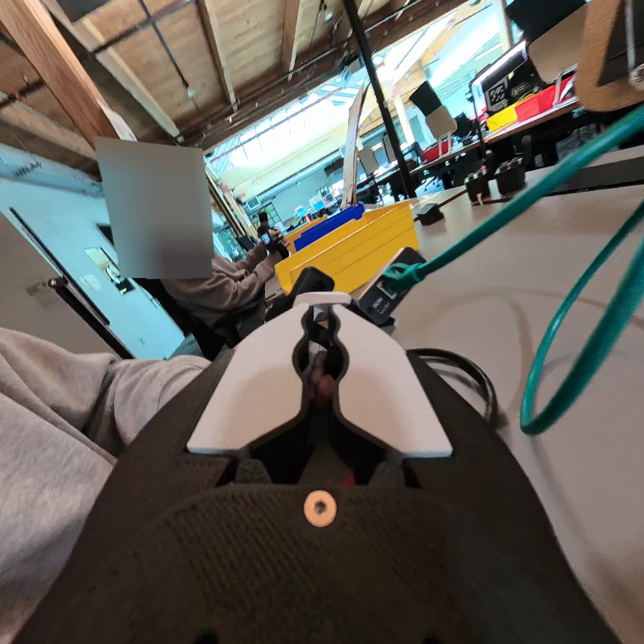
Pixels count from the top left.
Q1. How much distance separates the camera from the seated person located at x=223, y=285, in mm?
A1. 1099

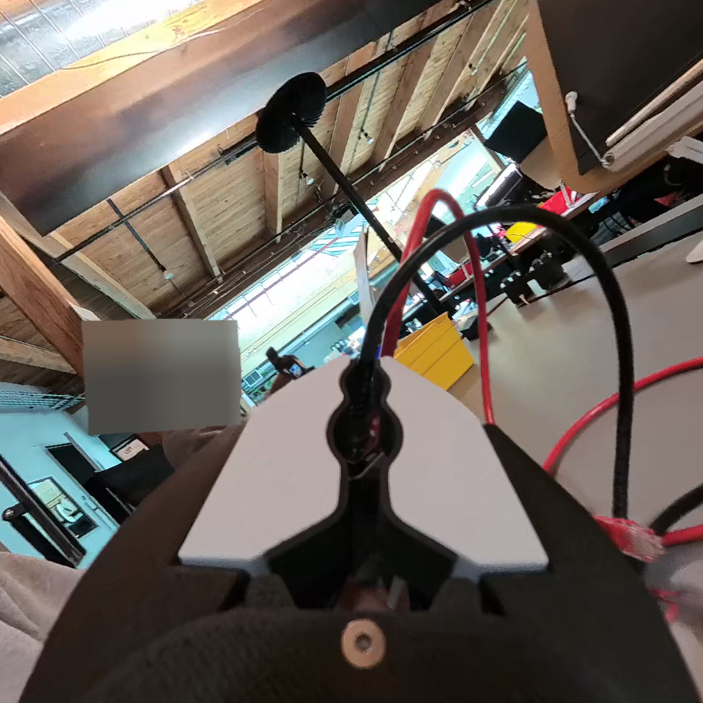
Q2. How much distance separates the camera from the surface at x=175, y=564, in mm?
A2. 62

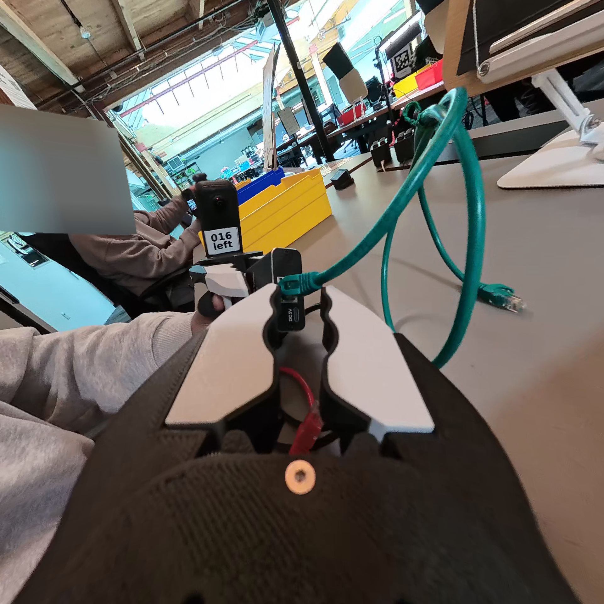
Q3. How much distance separates the camera from the surface at x=554, y=495, in mm?
A3. 119

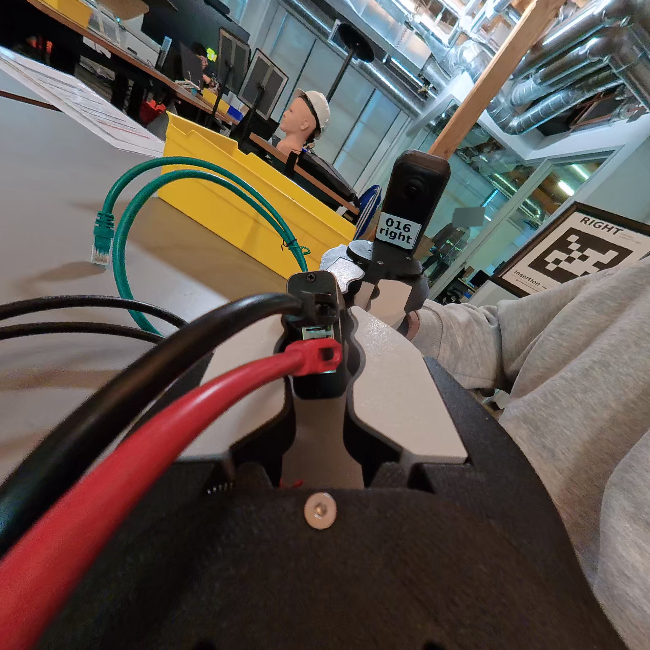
Q4. How much distance separates the camera from the surface at x=561, y=228, in mm?
A4. 780

